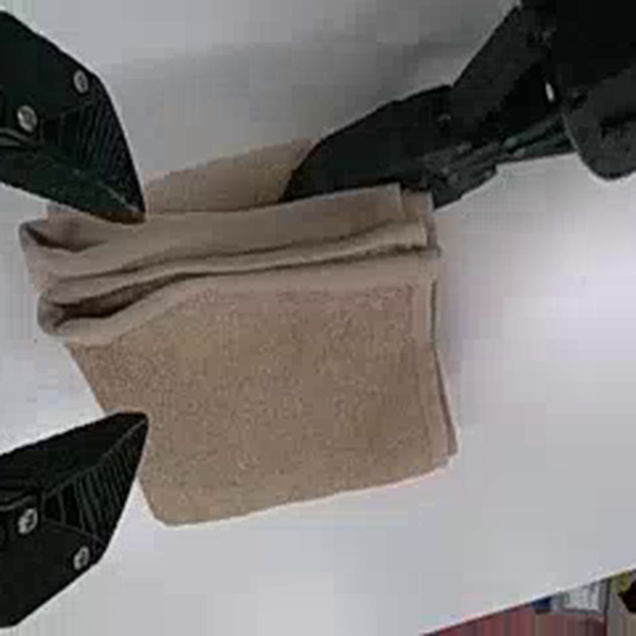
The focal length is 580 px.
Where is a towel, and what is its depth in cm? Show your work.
Location: (237, 311)
Endpoints: (81, 369), (433, 293)
Size in pixels = √((433 - 81)² + (369 - 293)²) = 360 px
Actual size ≈ 16.8 cm
Distance = focal length · actual size / size in pixels = 580 · 16.8 / 360 = 27.1 cm
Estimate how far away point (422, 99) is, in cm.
21.8
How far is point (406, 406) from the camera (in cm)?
31.2
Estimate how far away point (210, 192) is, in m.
0.257
